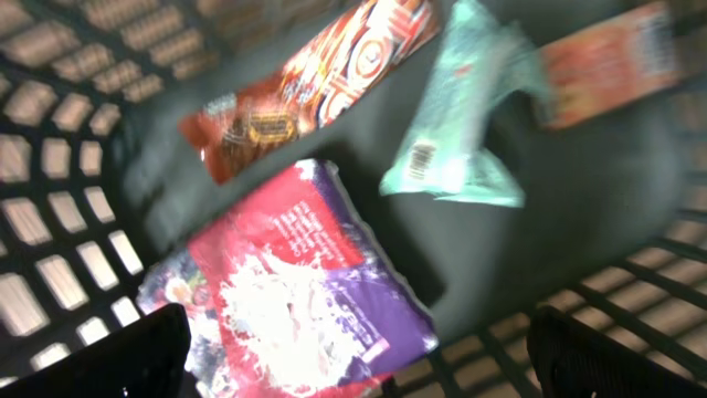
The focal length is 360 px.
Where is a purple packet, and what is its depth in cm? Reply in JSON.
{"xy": [289, 278], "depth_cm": 18.7}
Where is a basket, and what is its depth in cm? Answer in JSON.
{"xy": [55, 278], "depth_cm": 17.0}
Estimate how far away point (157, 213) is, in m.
0.236
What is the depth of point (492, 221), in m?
0.250
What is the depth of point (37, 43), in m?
0.142
